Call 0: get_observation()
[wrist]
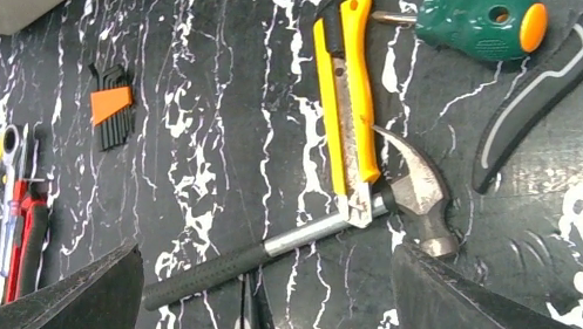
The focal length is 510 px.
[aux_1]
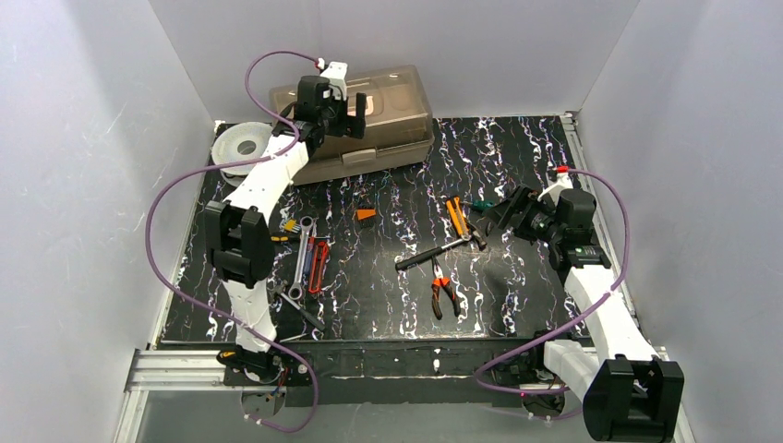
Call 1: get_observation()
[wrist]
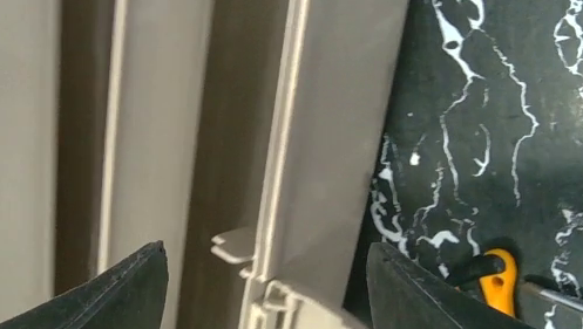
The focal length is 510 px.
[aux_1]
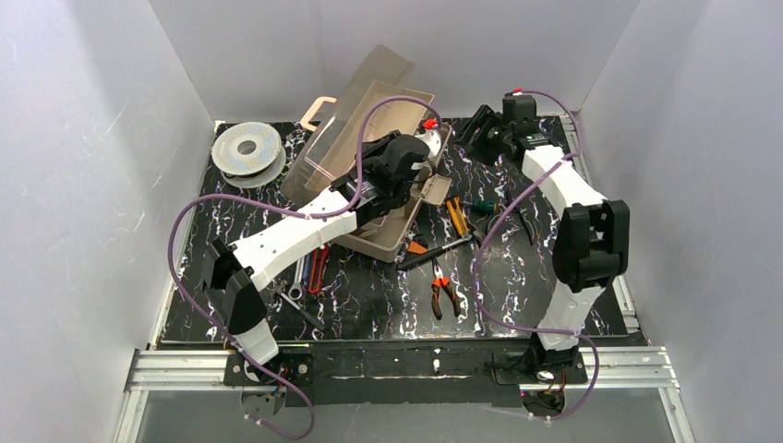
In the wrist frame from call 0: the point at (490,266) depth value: 26cm
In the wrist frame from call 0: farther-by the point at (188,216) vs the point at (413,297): 26cm
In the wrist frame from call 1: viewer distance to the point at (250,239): 25cm
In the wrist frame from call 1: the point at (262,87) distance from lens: 34cm
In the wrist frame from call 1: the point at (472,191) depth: 28cm
